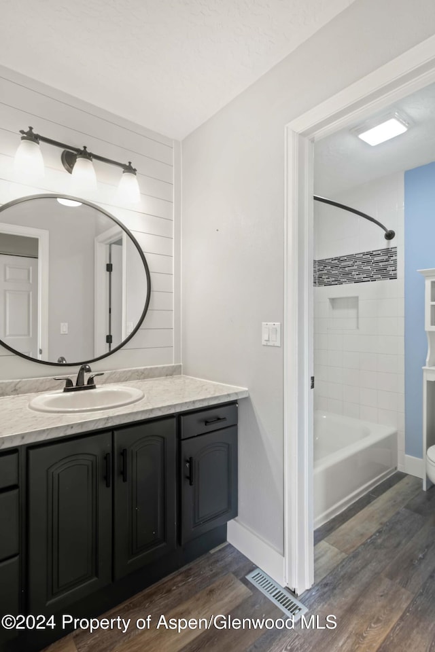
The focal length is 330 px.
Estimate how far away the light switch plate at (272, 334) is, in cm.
159.7
